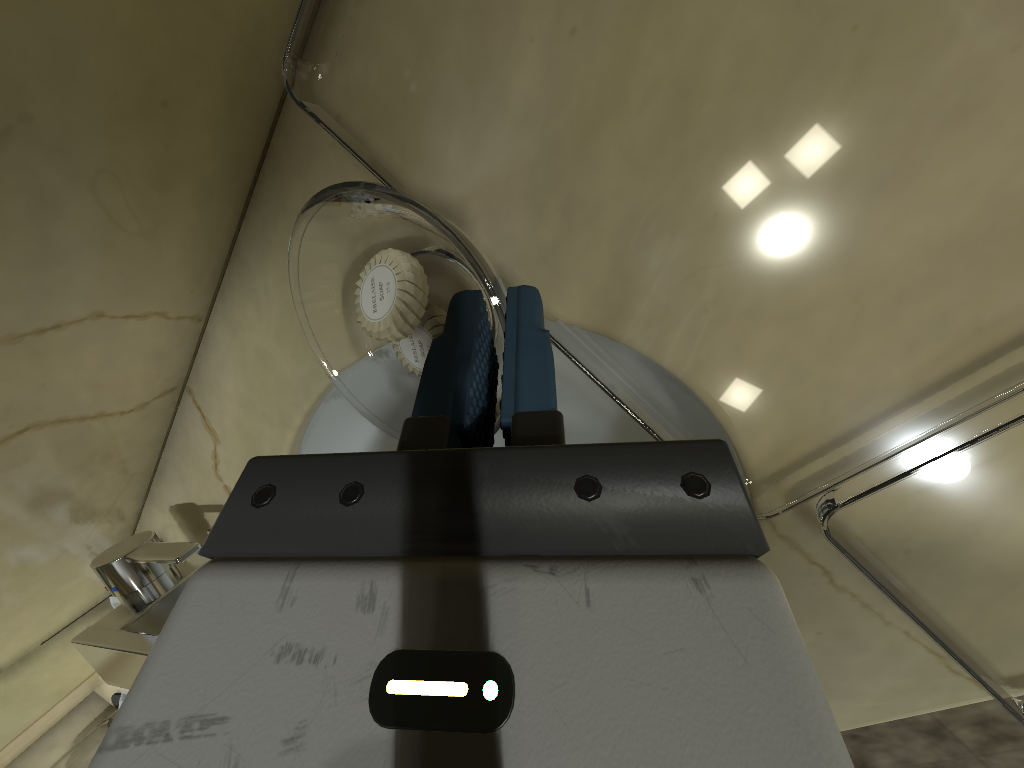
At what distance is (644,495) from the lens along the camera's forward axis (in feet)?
0.197

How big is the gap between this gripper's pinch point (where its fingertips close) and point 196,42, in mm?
193

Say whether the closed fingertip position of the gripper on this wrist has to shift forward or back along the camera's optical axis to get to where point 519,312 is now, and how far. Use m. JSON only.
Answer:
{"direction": "back", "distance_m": 0.025}

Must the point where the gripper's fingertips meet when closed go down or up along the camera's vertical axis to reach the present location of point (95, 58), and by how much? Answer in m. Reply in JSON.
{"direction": "up", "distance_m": 0.107}

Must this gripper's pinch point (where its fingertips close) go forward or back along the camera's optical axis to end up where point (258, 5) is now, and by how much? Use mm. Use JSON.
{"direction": "forward", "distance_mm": 37}

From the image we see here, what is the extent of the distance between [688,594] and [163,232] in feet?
0.985

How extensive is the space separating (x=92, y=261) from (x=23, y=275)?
25mm

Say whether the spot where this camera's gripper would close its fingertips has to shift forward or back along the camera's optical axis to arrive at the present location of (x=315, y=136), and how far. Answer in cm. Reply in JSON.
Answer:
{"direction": "forward", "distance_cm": 8.0}

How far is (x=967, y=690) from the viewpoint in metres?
0.228

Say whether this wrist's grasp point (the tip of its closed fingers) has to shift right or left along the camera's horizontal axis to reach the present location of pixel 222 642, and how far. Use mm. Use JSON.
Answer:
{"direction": "left", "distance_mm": 39}

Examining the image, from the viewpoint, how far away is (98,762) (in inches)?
1.81

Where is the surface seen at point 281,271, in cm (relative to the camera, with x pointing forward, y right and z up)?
(25.0, -16.0, 7.8)

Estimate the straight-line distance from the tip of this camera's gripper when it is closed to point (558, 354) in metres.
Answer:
0.210

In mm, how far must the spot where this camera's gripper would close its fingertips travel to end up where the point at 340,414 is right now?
293

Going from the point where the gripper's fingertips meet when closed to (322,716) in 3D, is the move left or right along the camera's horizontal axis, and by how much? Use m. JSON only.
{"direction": "left", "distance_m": 0.021}

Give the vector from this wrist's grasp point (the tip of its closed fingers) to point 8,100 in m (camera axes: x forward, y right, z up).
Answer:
(0.000, -0.179, 0.084)

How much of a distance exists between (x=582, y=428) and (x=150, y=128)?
0.354 meters

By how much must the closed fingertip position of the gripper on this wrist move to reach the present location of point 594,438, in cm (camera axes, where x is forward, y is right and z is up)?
(23.4, 8.7, -7.4)

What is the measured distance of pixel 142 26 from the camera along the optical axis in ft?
0.469

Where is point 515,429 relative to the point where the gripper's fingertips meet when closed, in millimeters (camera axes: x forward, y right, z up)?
(-52, 4, -29)
